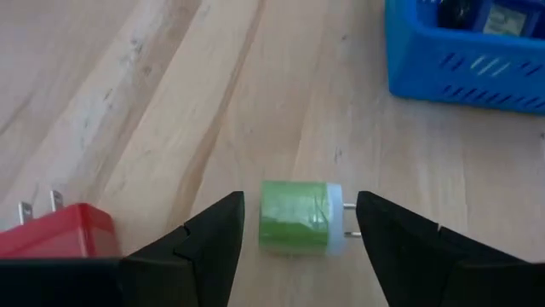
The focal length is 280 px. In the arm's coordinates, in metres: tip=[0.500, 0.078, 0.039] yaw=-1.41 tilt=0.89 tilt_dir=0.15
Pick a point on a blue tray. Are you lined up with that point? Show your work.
Blue tray: at (464, 67)
Where the gripper would land if lowered straight down: (298, 209)
Error right in the image ≈ 0.084 m
Error up in the image ≈ 0.067 m
Image right, in the arm's axes = (cos(yaw), sin(yaw)) = (cos(-1.41), sin(-1.41)) = (0.160, -0.987)
Image up, in the arm's axes = (-sin(yaw), cos(yaw)) = (0.987, 0.160)
Move = error right × image right + error up × image up = 0.084 × (0.160, -0.987) + 0.067 × (0.987, 0.160) = (0.080, -0.072) m
Goal = tip + move = (0.500, 0.078) + (0.080, -0.072) = (0.580, 0.006) m
Distance to move = √(0.080² + (-0.072)²) = 0.108 m
Lined up (within 0.02 m)? 0.108 ≥ 0.02, so no
